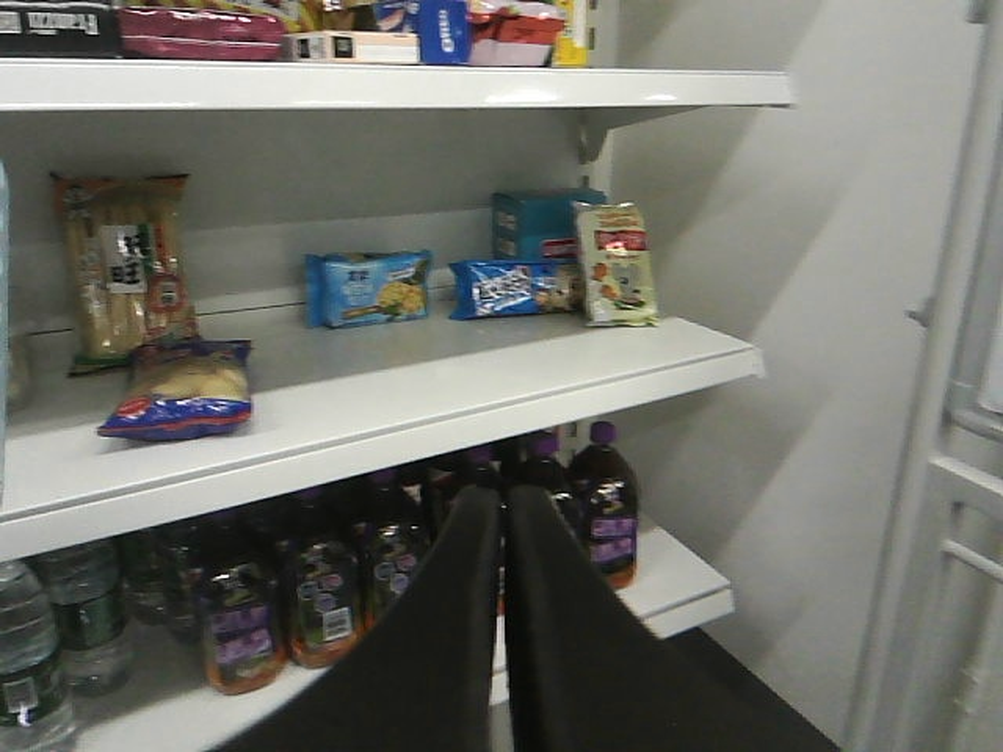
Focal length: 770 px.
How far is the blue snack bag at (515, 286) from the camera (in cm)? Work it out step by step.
Real size ≈ 7.0 cm
Endpoints: (515, 261), (516, 314)
Apparent size = √((516 − 515)² + (314 − 261)²) = 53 px
Depth = focal length × real size ÷ apparent size = 770 × 7.0 ÷ 53 = 101.7 cm
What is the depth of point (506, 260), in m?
1.014
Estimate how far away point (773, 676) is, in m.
1.203
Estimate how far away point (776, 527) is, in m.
1.154
